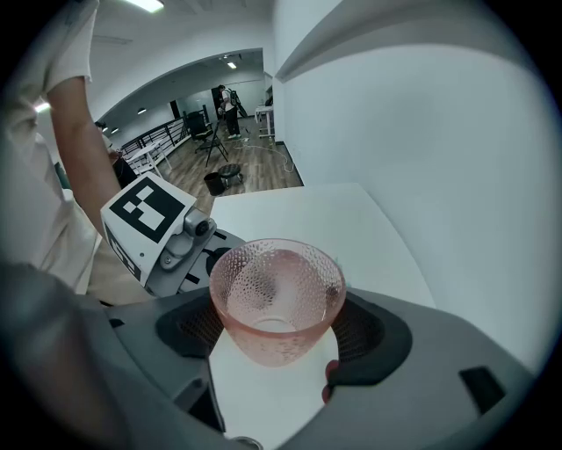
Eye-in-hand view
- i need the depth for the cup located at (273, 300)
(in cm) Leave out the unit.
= 10.4
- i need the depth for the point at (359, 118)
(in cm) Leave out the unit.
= 46.9
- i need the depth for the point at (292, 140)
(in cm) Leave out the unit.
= 193.1
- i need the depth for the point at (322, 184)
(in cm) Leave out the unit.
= 105.3
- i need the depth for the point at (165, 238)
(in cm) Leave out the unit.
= 8.9
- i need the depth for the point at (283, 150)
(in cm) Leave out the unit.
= 258.1
